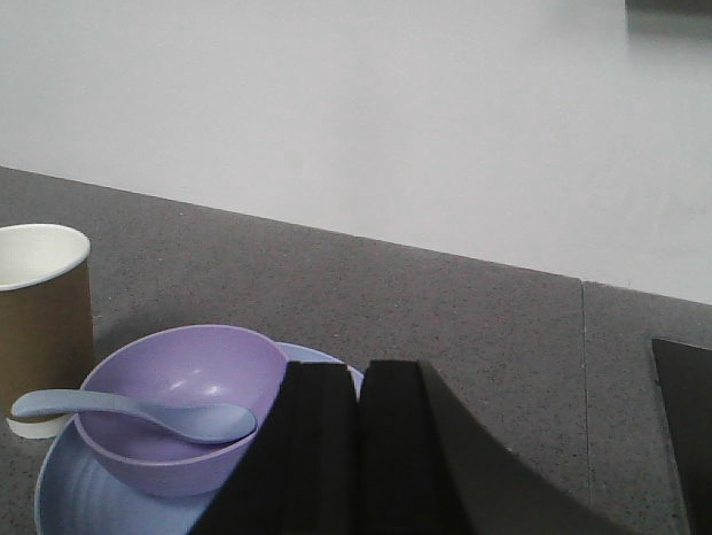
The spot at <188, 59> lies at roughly 70.2 centimeters from the camera.
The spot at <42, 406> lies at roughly 32.8 centimeters from the camera.
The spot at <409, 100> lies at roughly 63.0 centimeters from the camera.
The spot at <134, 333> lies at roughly 52.1 centimeters from the camera.
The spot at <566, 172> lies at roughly 60.8 centimeters from the camera.
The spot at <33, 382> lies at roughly 38.5 centimeters from the camera.
